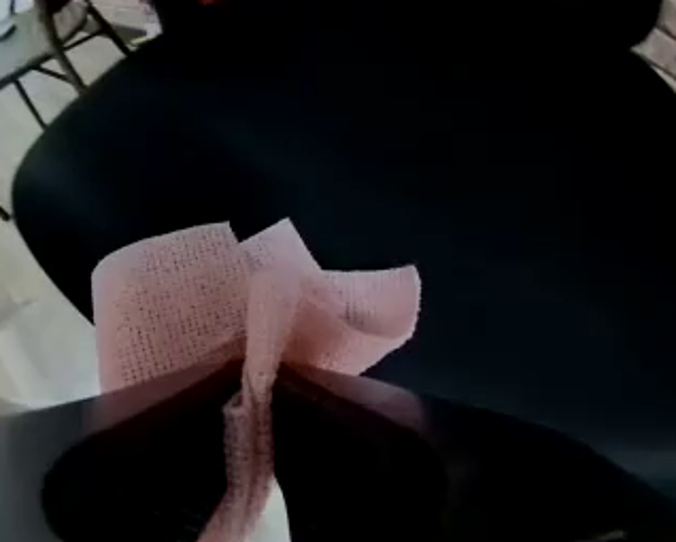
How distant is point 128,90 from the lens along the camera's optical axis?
146 mm

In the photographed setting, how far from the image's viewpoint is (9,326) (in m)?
0.46

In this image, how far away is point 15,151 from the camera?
0.64 m

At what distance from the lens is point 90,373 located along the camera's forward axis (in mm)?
479

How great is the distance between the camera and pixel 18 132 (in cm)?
67.1

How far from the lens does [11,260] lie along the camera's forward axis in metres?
0.52

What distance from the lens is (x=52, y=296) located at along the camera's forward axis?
512mm

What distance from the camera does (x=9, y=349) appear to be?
44.6 centimetres

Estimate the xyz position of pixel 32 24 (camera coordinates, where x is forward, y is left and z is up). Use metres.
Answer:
(0.354, 0.652, 0.521)

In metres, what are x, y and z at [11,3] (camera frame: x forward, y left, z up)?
(0.346, 0.804, 0.652)

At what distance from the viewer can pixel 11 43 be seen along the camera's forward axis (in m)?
0.32
